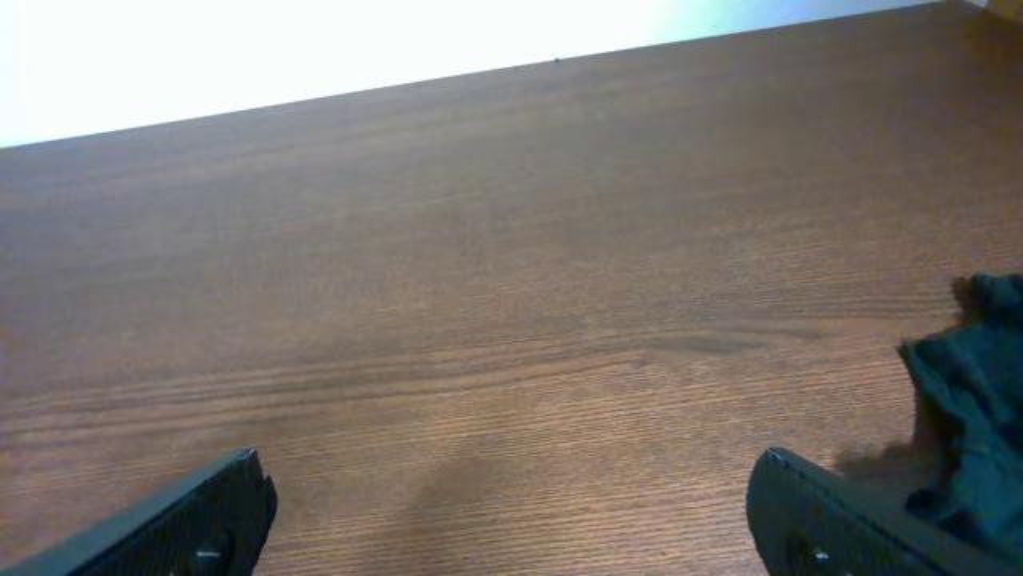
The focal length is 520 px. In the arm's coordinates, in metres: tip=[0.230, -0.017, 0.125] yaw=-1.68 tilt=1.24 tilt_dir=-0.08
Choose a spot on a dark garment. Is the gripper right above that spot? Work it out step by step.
Dark garment: at (964, 362)
Where the gripper would land: below the picture
Offset right in the picture ~ 0.200 m
Offset up in the picture ~ 0.104 m
Picture right, in the arm's axes = (cos(yaw), sin(yaw)) = (cos(-1.68), sin(-1.68)) = (-0.109, -0.994)
Picture up, in the arm's axes = (-sin(yaw), cos(yaw)) = (0.994, -0.109)
Move = offset right * picture right + offset up * picture up = 0.200 * (-0.109, -0.994) + 0.104 * (0.994, -0.109) = (0.082, -0.210) m
Goal = tip + move = (0.230, -0.017) + (0.082, -0.210) = (0.312, -0.227) m
Length of the move = sqrt(0.082**2 + (-0.210)**2) = 0.225 m
Lined up (within 0.02 m)? 0.225 >= 0.02, so no
